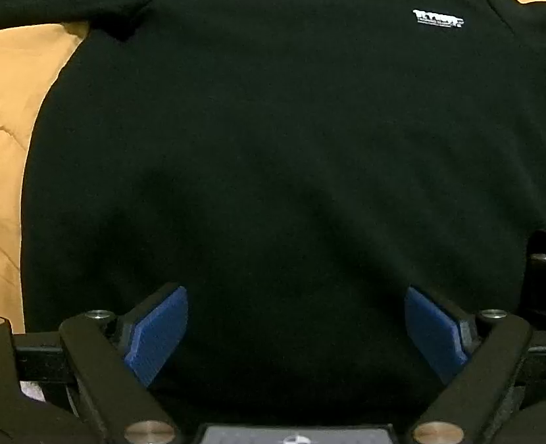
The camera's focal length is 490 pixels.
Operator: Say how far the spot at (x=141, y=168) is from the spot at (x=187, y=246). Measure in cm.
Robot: 7.1 cm.
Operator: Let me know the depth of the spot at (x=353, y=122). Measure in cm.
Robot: 39.8 cm.
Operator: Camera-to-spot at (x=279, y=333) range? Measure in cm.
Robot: 30.8 cm.
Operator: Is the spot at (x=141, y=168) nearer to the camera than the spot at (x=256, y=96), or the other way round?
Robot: The spot at (x=141, y=168).
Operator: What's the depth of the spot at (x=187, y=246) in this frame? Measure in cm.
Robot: 32.7 cm.
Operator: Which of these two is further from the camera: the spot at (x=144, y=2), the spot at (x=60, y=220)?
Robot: The spot at (x=144, y=2).
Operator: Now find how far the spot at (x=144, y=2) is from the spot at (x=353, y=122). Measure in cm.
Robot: 27.0 cm.
